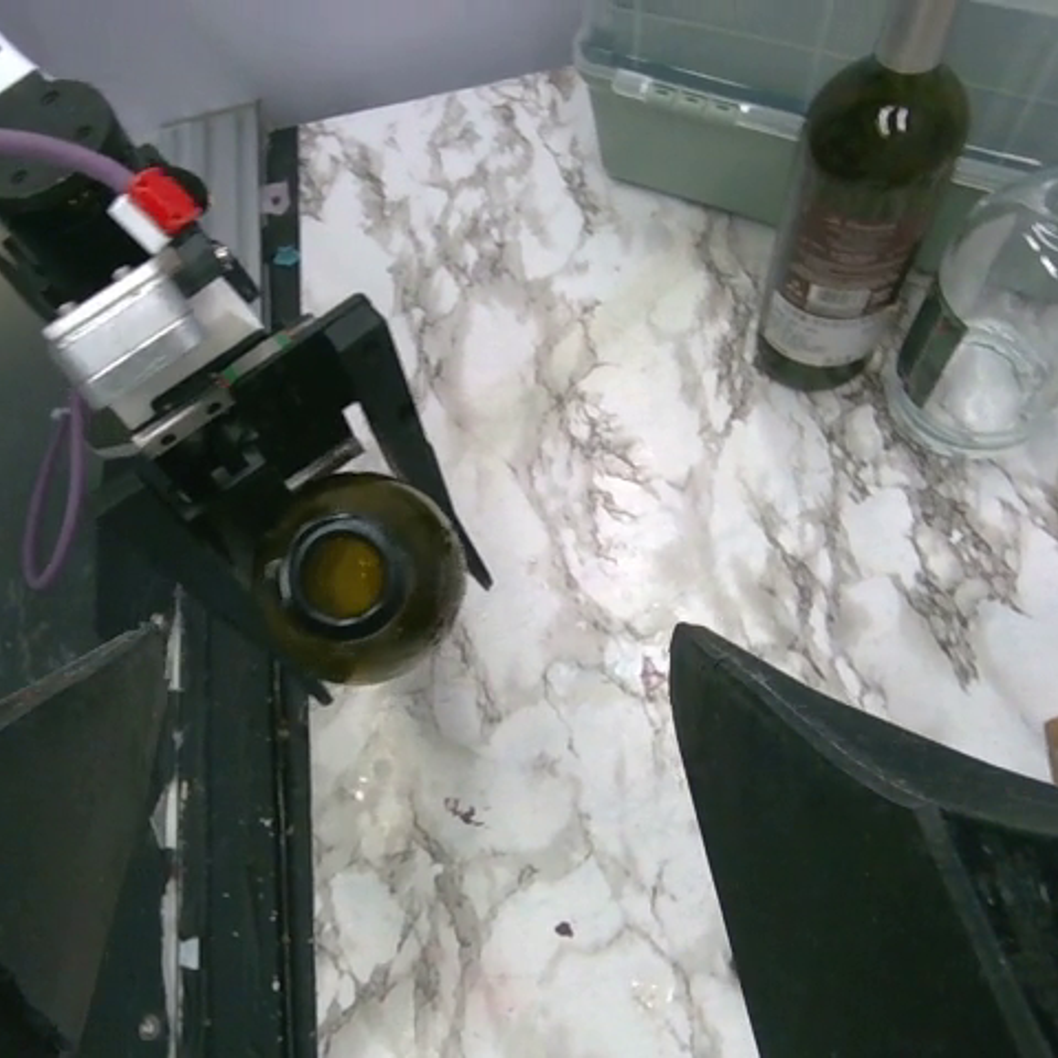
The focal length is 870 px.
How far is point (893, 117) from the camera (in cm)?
38.0
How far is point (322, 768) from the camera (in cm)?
52.2
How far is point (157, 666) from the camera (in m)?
0.148
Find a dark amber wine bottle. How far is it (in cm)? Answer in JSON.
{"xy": [889, 122], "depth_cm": 38.1}
